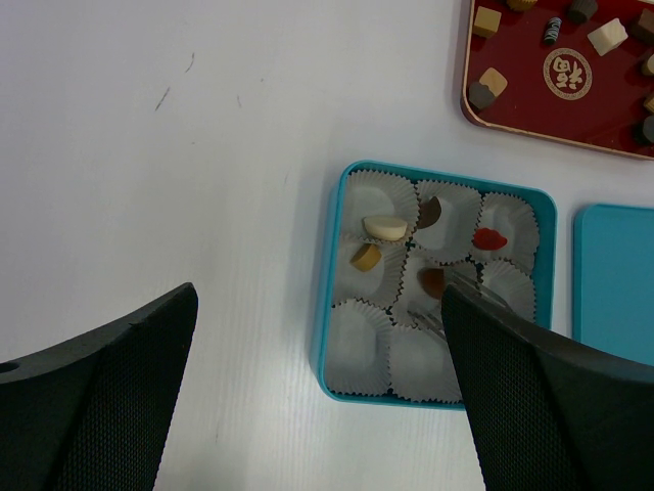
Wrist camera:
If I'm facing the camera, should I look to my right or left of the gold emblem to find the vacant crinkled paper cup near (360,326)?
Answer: right
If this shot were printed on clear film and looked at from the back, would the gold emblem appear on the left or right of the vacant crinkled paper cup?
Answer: left
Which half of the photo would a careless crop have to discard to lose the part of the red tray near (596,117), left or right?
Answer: right
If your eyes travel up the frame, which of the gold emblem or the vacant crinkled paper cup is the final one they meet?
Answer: the gold emblem
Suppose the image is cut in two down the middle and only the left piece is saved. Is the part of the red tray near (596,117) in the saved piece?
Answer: no
